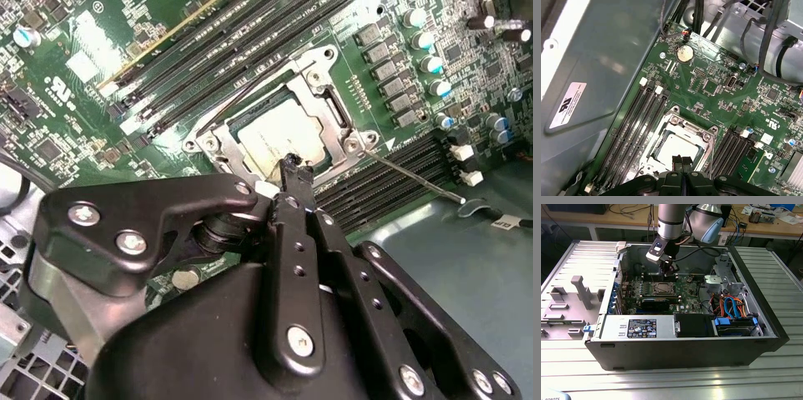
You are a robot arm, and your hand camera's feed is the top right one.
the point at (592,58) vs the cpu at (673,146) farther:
The cpu at (673,146)
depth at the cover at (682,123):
20 cm
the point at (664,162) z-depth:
20 cm
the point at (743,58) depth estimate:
21 cm
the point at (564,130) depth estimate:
11 cm
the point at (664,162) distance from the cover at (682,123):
5 cm
